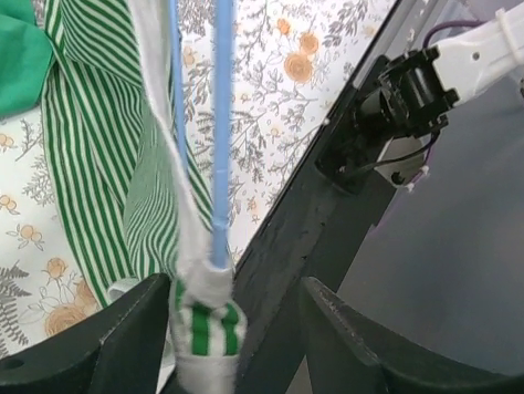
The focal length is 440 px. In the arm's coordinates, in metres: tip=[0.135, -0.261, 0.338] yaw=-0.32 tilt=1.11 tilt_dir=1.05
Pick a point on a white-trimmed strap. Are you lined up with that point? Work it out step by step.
White-trimmed strap: pixel (207, 333)
Where the gripper would land if lowered vertically: (121, 304)
Gap right in the picture ≈ -0.018 m, ignoring height (the point only appears right of the landing spot because of the viewpoint)
Gap up in the picture ≈ -0.015 m
Picture right, in the arm's axes = (cos(yaw), sin(yaw)) = (cos(-0.32), sin(-0.32)) = (0.949, -0.315)
Picture up, in the arm's axes = (-sin(yaw), cos(yaw)) = (0.315, 0.949)
Move = gap right · picture right + gap up · picture up = -0.018 · (0.949, -0.315) + (-0.015) · (0.315, 0.949) = (-0.022, -0.009) m
New position = tip + move = (0.135, -0.261) + (-0.022, -0.009) = (0.113, -0.270) m
Distance to move = √((-0.022)² + (-0.009)²) = 0.024 m
Lined up (within 0.02 m)? 0.024 ≥ 0.02, so no
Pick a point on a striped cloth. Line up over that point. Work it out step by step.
Striped cloth: pixel (103, 151)
Where the gripper would land if lowered vertically: (121, 304)
Gap right in the picture ≈ -0.030 m
Gap up in the picture ≈ 0.147 m
Picture right, in the arm's axes = (cos(yaw), sin(yaw)) = (cos(-0.32), sin(-0.32)) = (0.949, -0.315)
Picture up, in the arm's axes = (-sin(yaw), cos(yaw)) = (0.315, 0.949)
Move = gap right · picture right + gap up · picture up = -0.030 · (0.949, -0.315) + 0.147 · (0.315, 0.949) = (0.018, 0.149) m
New position = tip + move = (0.135, -0.261) + (0.018, 0.149) = (0.153, -0.112) m
Distance to move = √(0.018² + 0.149²) = 0.150 m
Already lined up (within 0.02 m)? 0.150 ≥ 0.02, so no
